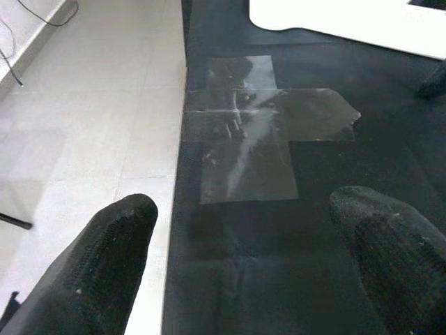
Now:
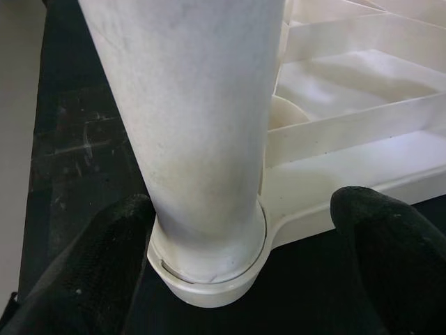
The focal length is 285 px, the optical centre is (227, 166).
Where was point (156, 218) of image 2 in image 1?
on the gripper
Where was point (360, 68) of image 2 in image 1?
out of view
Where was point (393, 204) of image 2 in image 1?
on the gripper
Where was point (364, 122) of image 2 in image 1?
out of view
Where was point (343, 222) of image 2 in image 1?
on the gripper
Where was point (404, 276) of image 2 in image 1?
on the gripper
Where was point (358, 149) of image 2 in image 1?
out of view
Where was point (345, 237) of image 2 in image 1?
on the gripper
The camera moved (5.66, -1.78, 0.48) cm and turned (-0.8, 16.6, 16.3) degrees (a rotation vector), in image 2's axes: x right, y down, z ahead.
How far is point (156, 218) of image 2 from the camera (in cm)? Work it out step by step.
In image 1: it moves with the camera, so can't triangulate
Estimated depth ~ 10.1 cm
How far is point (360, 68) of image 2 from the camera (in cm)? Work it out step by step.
In image 1: out of view, so can't triangulate
Estimated depth ~ 28.2 cm
